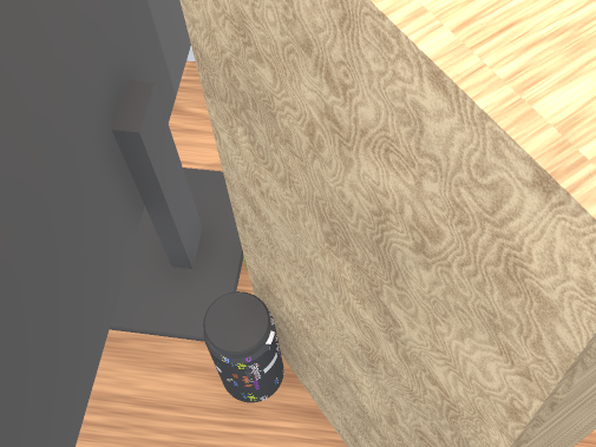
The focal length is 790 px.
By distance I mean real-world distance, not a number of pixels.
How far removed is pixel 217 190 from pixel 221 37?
1.830 ft

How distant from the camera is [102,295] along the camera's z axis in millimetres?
714

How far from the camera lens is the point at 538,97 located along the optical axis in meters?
0.234

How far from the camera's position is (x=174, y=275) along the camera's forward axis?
3.013ft

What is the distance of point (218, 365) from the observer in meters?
0.760

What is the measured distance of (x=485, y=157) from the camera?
246 mm

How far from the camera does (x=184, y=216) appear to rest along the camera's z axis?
2.827 feet

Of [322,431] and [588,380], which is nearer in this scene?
[588,380]

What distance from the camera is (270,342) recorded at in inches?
29.30

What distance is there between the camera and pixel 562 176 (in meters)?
0.219

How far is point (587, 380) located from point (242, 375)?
1.609 ft

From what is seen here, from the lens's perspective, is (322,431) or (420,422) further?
(322,431)

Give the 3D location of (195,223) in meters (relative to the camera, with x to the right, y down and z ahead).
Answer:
(-0.118, 0.000, 0.911)

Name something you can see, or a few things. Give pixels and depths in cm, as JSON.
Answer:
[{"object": "monitor", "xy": [61, 183], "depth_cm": 60.4}, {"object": "jar", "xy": [243, 346], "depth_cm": 72.3}]

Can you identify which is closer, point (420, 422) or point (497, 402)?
point (497, 402)

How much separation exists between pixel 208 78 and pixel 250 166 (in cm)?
6.5

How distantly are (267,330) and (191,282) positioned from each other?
207 mm

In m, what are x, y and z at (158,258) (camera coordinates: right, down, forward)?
(-0.163, 0.041, 0.930)
